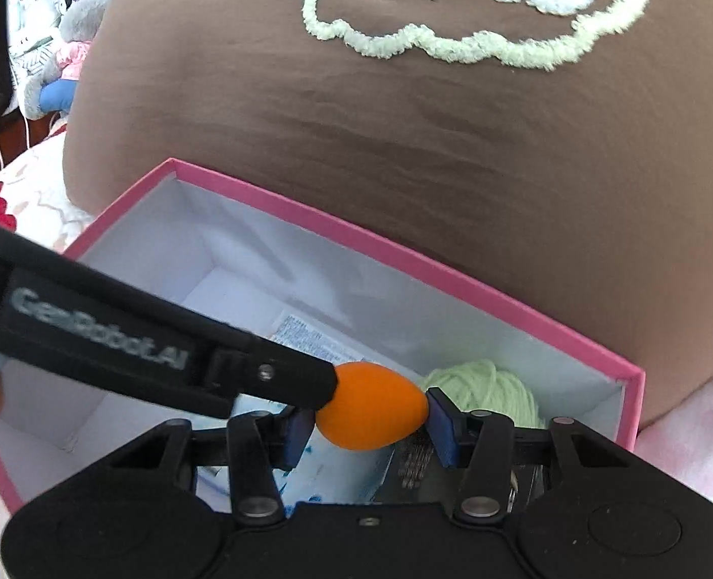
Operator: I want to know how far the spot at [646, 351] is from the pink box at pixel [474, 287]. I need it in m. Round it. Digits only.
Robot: 0.09
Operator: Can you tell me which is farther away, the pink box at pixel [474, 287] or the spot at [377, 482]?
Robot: spot at [377, 482]
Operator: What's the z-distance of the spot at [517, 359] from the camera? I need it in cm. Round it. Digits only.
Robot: 16
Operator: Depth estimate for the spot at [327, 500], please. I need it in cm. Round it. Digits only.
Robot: 17
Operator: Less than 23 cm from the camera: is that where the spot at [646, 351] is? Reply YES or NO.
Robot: YES
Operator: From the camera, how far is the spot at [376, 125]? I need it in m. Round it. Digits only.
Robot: 0.15
